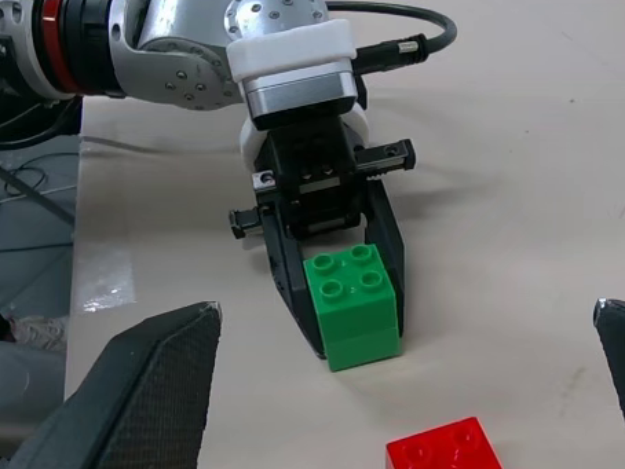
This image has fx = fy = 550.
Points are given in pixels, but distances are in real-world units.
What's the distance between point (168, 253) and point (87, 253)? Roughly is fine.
43 mm
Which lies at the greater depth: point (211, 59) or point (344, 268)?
Point (211, 59)
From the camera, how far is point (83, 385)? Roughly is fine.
69 mm
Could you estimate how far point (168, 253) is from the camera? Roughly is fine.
288 mm
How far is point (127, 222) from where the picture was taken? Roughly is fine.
309 mm
